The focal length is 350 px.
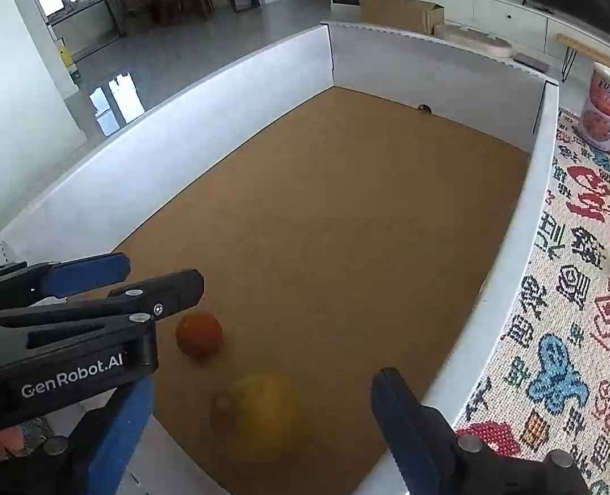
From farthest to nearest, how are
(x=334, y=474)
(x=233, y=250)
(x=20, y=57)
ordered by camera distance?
1. (x=20, y=57)
2. (x=233, y=250)
3. (x=334, y=474)

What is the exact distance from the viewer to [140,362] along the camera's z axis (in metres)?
0.086

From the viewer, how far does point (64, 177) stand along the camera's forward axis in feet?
0.730

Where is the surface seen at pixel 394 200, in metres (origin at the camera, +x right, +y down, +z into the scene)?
(0.078, -0.042, 0.297)

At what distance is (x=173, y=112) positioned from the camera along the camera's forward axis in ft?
0.894

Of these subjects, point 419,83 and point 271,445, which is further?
point 419,83

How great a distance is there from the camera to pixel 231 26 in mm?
2895

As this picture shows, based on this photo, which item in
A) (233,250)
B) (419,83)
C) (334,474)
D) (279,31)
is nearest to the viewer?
(334,474)

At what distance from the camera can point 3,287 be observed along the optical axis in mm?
115

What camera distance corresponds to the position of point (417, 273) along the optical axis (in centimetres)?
24.7

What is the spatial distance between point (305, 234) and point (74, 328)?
214mm

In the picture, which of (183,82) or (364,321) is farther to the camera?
(183,82)

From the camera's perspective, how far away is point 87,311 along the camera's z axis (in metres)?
0.087

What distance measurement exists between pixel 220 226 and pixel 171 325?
0.099 m

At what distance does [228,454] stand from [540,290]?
0.255 metres

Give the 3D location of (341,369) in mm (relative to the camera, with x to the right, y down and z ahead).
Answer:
(24, 74, 206)

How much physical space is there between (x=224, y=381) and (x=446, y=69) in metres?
0.370

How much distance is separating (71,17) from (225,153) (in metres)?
5.039

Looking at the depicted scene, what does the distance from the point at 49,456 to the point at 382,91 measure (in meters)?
0.455

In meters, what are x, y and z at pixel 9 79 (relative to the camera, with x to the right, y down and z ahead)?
(-1.361, -0.871, 1.084)

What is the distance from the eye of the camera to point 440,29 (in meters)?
2.090

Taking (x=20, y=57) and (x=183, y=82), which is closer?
(x=20, y=57)

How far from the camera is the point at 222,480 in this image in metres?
0.164
